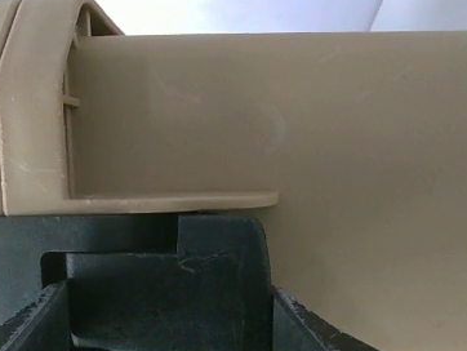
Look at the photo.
### Please estimate the fingertips' distance from the black side latch seen at x=142, y=269.
0.8 in

